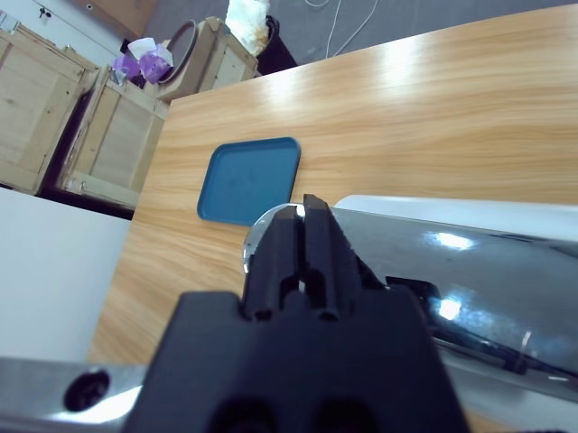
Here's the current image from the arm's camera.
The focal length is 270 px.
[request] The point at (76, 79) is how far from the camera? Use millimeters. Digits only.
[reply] 1189
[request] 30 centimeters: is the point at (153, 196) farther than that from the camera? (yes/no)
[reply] yes
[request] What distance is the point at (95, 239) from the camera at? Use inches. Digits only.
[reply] 27.5
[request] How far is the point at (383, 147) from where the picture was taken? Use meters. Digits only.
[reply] 0.365
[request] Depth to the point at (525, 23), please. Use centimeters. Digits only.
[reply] 30.0
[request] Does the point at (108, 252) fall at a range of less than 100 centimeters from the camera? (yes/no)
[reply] yes
